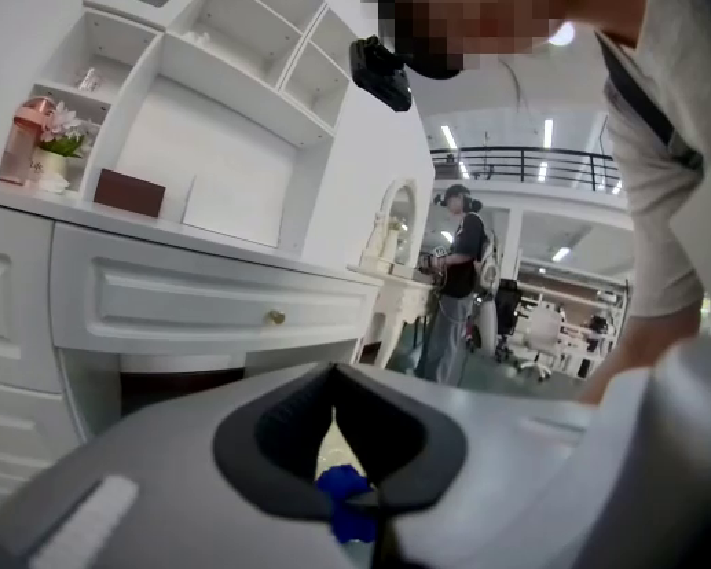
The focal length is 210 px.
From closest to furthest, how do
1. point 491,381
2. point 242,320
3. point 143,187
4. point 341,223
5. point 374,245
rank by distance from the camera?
point 242,320 < point 143,187 < point 341,223 < point 374,245 < point 491,381

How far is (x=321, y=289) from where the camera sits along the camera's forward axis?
37.6 cm

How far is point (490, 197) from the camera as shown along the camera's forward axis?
3310 millimetres

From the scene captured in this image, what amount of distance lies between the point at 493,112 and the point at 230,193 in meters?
6.263

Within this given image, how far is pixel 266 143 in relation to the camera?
2.321 feet

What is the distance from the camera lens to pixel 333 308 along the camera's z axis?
423 mm

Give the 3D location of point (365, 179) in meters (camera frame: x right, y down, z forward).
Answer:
(0.074, -0.677, 1.231)

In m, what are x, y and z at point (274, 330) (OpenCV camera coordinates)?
(-0.132, 0.078, 0.322)

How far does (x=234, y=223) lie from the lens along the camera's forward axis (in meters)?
0.699

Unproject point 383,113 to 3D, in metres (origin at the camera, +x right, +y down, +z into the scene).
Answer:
(0.233, -1.212, 1.191)

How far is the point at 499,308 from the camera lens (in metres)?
2.944

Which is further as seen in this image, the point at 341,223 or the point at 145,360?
the point at 341,223

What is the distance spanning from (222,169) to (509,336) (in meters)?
3.887

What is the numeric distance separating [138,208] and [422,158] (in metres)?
2.254

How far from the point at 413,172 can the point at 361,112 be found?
87.9 cm

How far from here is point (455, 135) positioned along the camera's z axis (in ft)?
14.382

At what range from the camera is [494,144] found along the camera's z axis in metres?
3.962

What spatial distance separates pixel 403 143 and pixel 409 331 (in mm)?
2255

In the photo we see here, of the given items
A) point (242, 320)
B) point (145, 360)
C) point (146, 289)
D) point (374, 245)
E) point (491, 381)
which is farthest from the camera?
point (491, 381)

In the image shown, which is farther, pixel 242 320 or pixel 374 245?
pixel 374 245

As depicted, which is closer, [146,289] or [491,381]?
[146,289]

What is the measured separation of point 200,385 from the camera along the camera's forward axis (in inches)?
29.22

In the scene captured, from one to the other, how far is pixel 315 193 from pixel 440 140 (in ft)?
19.143
